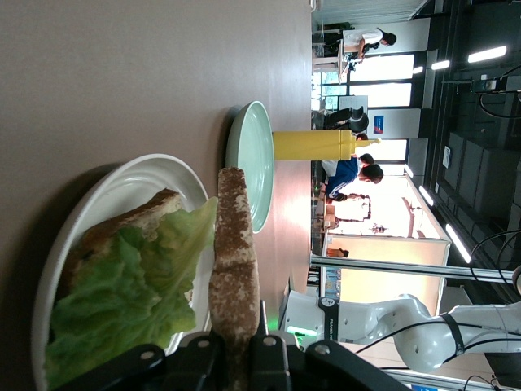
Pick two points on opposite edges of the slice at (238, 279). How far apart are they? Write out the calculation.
Physical size: about 2.0 cm
Edge pixels: (210, 279), (258, 279)
Size in the image = 258 - 210 = 48 px
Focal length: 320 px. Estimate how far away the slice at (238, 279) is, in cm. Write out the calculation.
Distance from the camera = focal length * physical size / size in the image = 320 * 2.0 / 48 = 13.3 cm
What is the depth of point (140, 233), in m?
0.210
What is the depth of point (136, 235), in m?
0.204
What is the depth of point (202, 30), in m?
0.345
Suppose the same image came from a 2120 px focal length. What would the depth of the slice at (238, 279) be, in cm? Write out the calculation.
Distance from the camera = focal length * physical size / size in the image = 2120 * 2.0 / 48 = 88.3 cm
